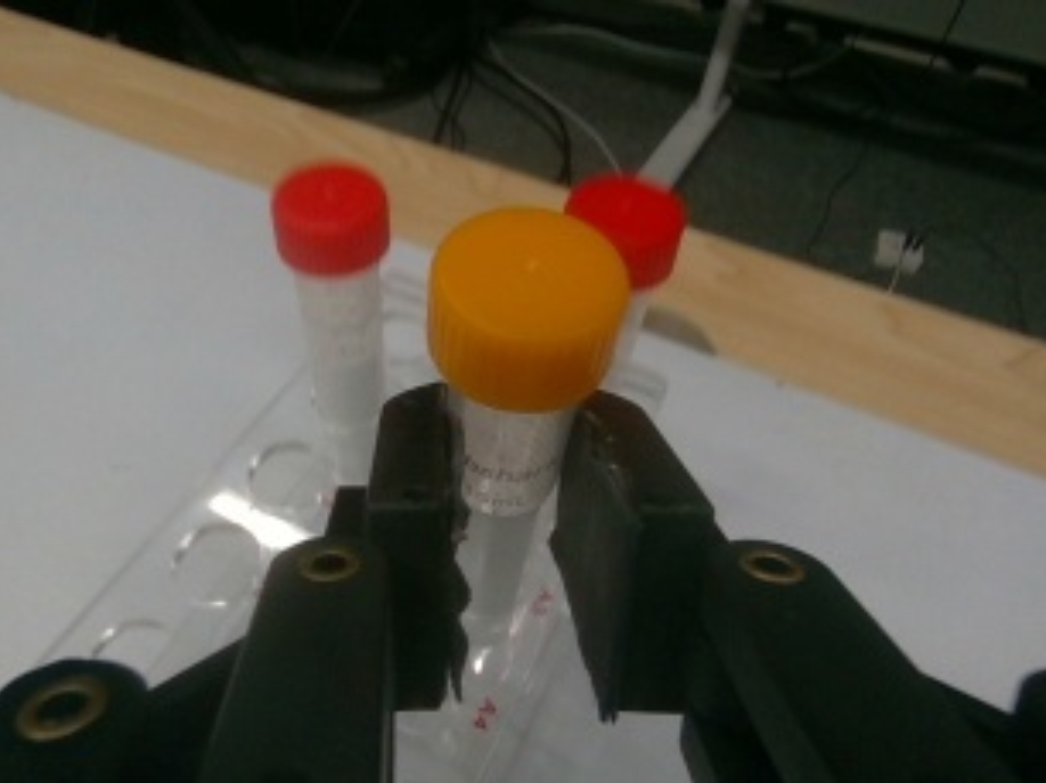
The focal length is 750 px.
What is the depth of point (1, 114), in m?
0.381
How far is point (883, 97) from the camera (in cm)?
158.4
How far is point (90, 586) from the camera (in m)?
0.219
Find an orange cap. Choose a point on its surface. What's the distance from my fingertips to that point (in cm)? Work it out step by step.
Where the fingertips would meet: pixel (491, 453), depth ≈ 11.2 cm
Orange cap: pixel (528, 268), depth ≈ 6.4 cm
Forward = object depth - fingertip depth = 6.4 - 11.2 = -4.8 cm
Right of the fingertips ≈ -0.1 cm
Down from the fingertips ≈ -1.9 cm
Distance = sqrt(forward^2 + right^2 + down^2) = sqrt((-4.8)^2 + (-0.1)^2 + (-1.9)^2) = 5.2 cm
